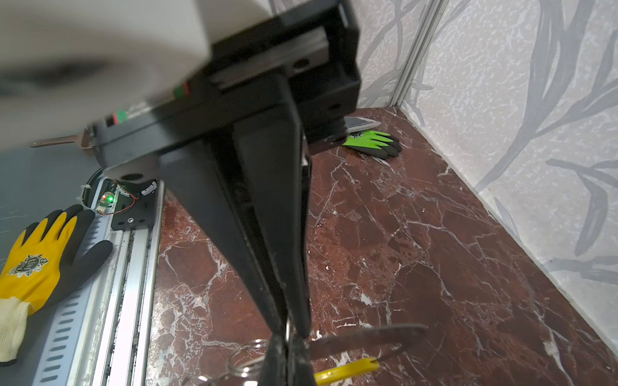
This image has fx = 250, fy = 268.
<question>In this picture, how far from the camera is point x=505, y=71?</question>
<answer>60.4 centimeters</answer>
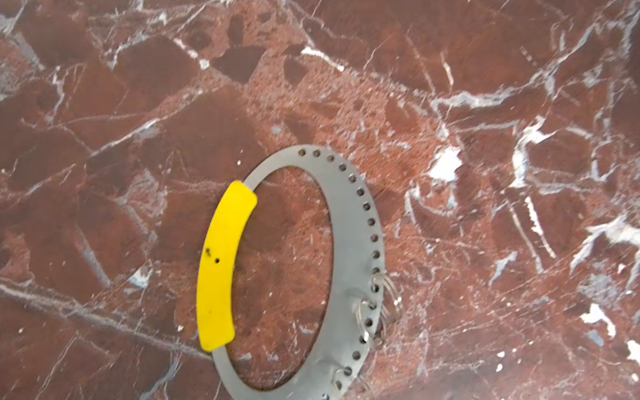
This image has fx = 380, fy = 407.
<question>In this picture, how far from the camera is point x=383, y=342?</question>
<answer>18.8 centimeters</answer>
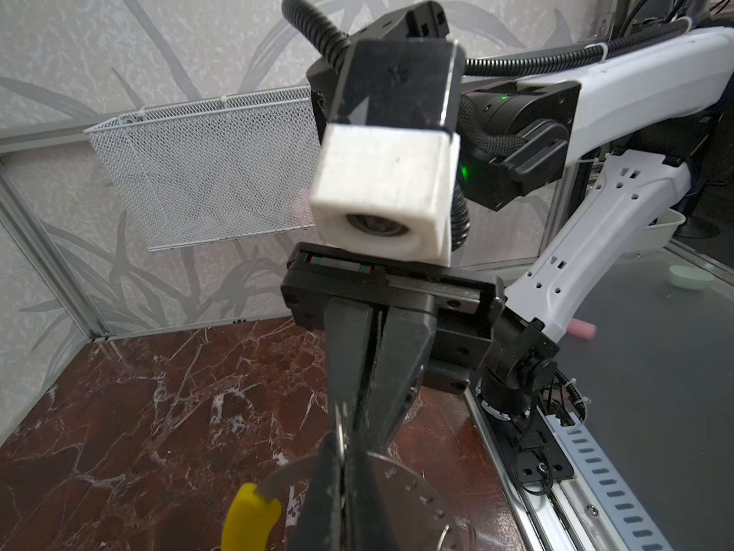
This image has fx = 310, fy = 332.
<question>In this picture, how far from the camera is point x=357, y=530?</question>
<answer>6.0 centimeters</answer>
